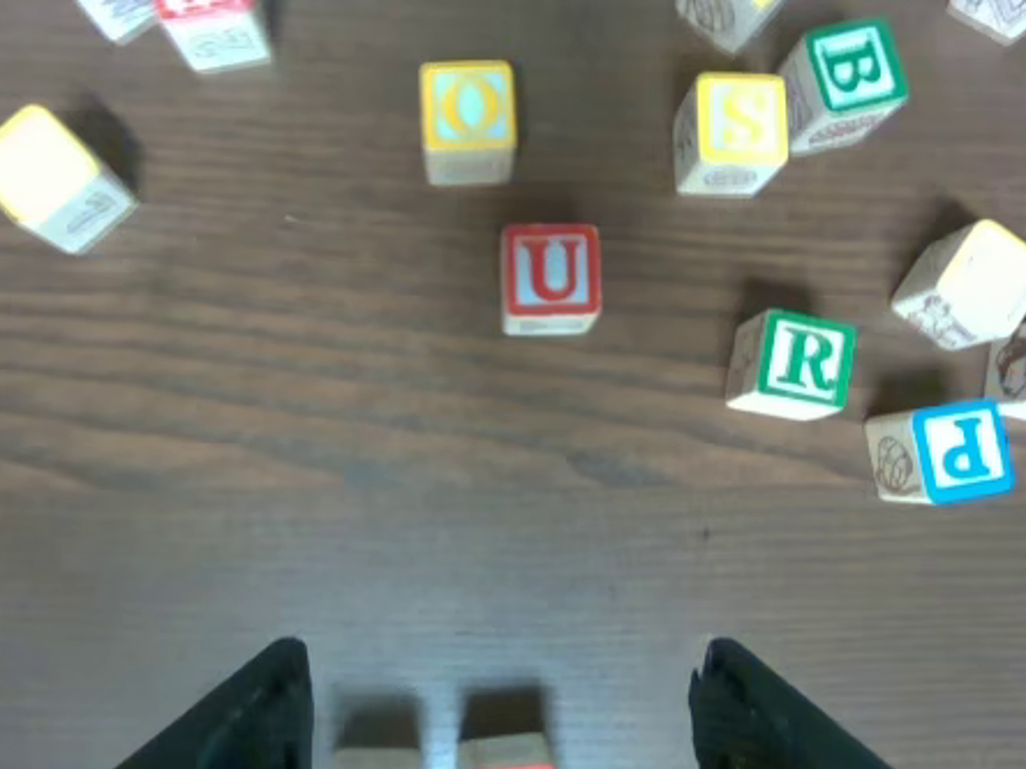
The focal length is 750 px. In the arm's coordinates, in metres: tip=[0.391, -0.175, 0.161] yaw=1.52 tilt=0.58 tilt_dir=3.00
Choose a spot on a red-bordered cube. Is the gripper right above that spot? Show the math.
Red-bordered cube: at (551, 252)
Where the gripper would land: (463, 570)
Offset right in the picture: about 0.025 m
Offset up in the picture: about 0.102 m
Picture right, in the arm's axes = (cos(yaw), sin(yaw)) = (cos(1.52), sin(1.52)) = (0.051, 0.999)
Picture up, in the arm's axes = (-sin(yaw), cos(yaw)) = (-0.999, 0.051)
Move = offset right * picture right + offset up * picture up = 0.025 * (0.051, 0.999) + 0.102 * (-0.999, 0.051) = (-0.101, 0.030) m
Goal = tip + move = (0.391, -0.175) + (-0.101, 0.030) = (0.290, -0.145) m
Length of the move = sqrt((-0.101)^2 + 0.030^2) = 0.105 m
Lined up (within 0.02 m)? 0.105 >= 0.02, so no
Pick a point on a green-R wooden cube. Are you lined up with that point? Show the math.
Green-R wooden cube: at (844, 70)
Where the gripper would land: (463, 570)
Offset right in the picture: about 0.122 m
Offset up in the picture: about 0.167 m
Picture right, in the arm's axes = (cos(yaw), sin(yaw)) = (cos(1.52), sin(1.52)) = (0.051, 0.999)
Picture up, in the arm's axes = (-sin(yaw), cos(yaw)) = (-0.999, 0.051)
Move = offset right * picture right + offset up * picture up = 0.122 * (0.051, 0.999) + 0.167 * (-0.999, 0.051) = (-0.161, 0.130) m
Goal = tip + move = (0.391, -0.175) + (-0.161, 0.130) = (0.230, -0.045) m
Length of the move = sqrt((-0.161)^2 + 0.130^2) = 0.207 m
Lined up (within 0.02 m)? 0.207 >= 0.02, so no
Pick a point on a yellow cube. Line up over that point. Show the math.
Yellow cube: at (33, 165)
Where the gripper would land: (463, 570)
Offset right in the picture: about -0.139 m
Offset up in the picture: about 0.127 m
Picture right, in the arm's axes = (cos(yaw), sin(yaw)) = (cos(1.52), sin(1.52)) = (0.051, 0.999)
Picture up, in the arm's axes = (-sin(yaw), cos(yaw)) = (-0.999, 0.051)
Move = offset right * picture right + offset up * picture up = -0.139 * (0.051, 0.999) + 0.127 * (-0.999, 0.051) = (-0.134, -0.132) m
Goal = tip + move = (0.391, -0.175) + (-0.134, -0.132) = (0.257, -0.307) m
Length of the move = sqrt((-0.134)^2 + (-0.132)^2) = 0.188 m
Lined up already (within 0.02 m)? 0.188 >= 0.02, so no
